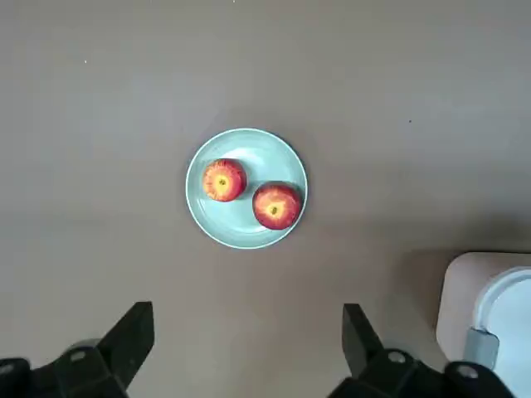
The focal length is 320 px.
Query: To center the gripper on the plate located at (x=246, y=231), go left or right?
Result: Left.
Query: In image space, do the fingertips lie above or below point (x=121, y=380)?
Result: Above.
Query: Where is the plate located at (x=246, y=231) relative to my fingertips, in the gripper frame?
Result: Left: 3.3 cm / down: 4.8 cm / forward: 39.3 cm.
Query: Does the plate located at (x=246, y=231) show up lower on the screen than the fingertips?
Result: No.
